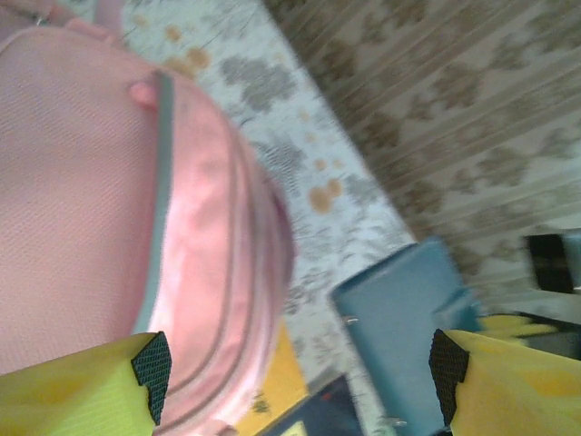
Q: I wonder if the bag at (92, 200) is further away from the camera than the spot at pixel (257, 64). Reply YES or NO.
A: NO.
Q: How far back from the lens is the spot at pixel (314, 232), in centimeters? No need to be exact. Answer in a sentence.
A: In this image, the depth of the spot at pixel (314, 232) is roughly 47 centimeters.
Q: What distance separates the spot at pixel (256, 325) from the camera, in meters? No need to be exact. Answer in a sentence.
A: The spot at pixel (256, 325) lies at roughly 0.25 meters from the camera.
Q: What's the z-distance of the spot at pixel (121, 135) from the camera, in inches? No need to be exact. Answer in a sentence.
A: The camera is separated from the spot at pixel (121, 135) by 8 inches.
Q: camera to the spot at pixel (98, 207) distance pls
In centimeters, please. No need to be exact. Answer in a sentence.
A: Seen from the camera, the spot at pixel (98, 207) lies at a depth of 19 centimeters.
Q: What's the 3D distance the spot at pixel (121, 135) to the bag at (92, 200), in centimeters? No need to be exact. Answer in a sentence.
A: A string stretched from the spot at pixel (121, 135) to the bag at (92, 200) would measure 5 centimeters.
